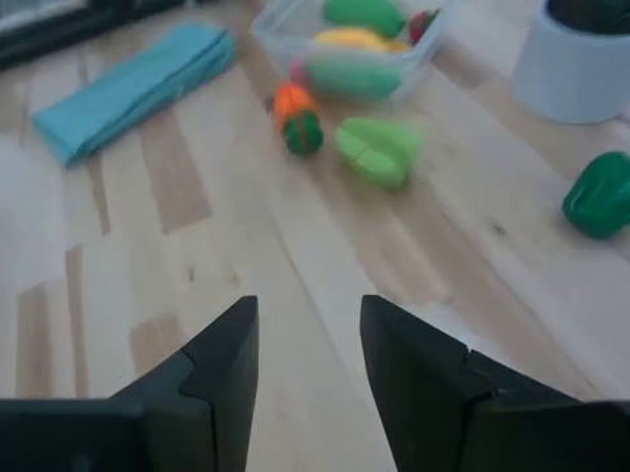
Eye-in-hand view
**side-to-side offset of the pepper at pixel (617, 192) from fingertips
[meters] A rough figure will do.**
0.21 m right

**How far does the TCP still need to travel forward to reach the level of the pepper at pixel (617, 192)? [meters] A rough figure will do.**
About 0.17 m

